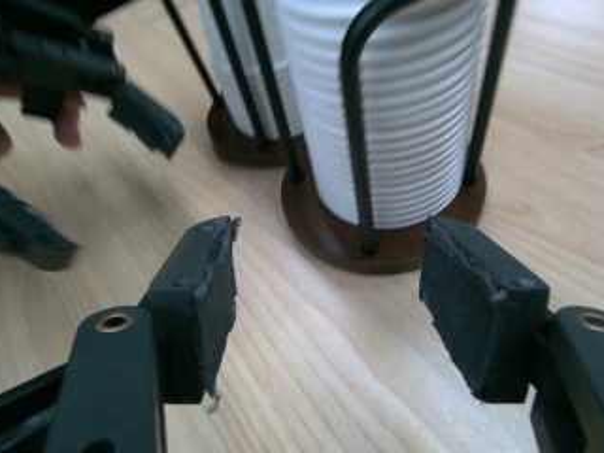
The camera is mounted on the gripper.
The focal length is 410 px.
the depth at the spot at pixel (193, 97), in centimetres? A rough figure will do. 33 cm
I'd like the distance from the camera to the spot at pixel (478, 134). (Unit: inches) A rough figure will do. 7 in
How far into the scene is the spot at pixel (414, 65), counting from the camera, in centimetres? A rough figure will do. 14 cm
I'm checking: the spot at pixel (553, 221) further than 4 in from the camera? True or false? true
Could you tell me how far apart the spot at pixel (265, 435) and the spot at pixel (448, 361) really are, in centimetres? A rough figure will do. 8 cm
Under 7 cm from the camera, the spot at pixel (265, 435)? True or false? false
